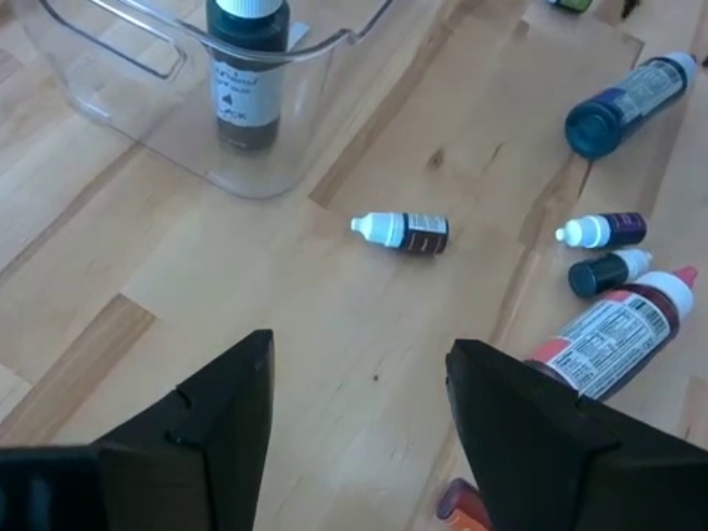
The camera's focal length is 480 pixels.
Prompt: What depth does the camera see the surface at x=245, y=270 at? Roughly is fine. Tell me briefly.
Response: The z-distance from the camera to the surface at x=245, y=270 is 23 centimeters.

Prompt: What's the distance from my viewpoint to the surface at x=640, y=447? Roughly is fine. Tell me briefly.
Response: The surface at x=640, y=447 lies at roughly 6 centimeters from the camera.

Prompt: Estimate depth: the surface at x=516, y=213. Roughly is fine. Tell me briefly.
Response: Looking through the camera, the surface at x=516, y=213 is about 28 centimeters away.

